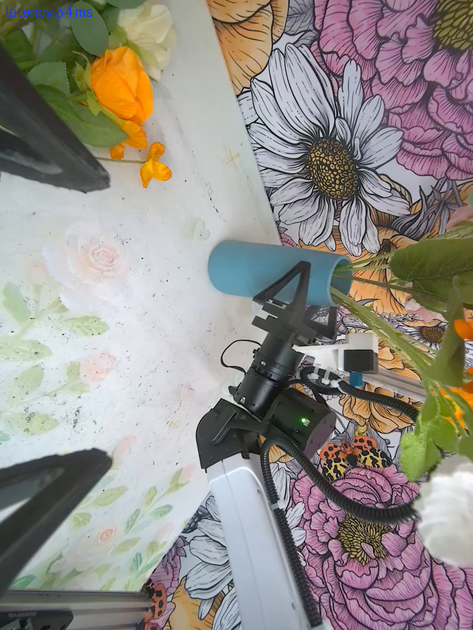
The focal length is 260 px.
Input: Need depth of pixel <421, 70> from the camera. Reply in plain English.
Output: 31.4 cm.
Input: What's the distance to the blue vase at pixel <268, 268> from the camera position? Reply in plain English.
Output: I'd estimate 39.4 cm.
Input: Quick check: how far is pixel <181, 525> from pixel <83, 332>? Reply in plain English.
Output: It's about 51.8 cm.
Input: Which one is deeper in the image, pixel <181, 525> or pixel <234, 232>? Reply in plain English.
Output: Pixel <181, 525>, by depth.
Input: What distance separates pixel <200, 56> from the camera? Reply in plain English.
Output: About 38.5 cm from the camera.
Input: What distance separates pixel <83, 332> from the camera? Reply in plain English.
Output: Roughly 35.9 cm from the viewpoint.
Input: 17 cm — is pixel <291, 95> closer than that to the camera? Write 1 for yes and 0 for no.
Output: 0
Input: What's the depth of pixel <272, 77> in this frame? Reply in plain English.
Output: Its depth is about 41.1 cm.
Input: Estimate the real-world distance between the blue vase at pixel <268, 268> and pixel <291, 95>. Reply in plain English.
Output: 27.1 cm
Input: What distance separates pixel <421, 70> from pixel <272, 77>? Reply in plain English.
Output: ~19.5 cm
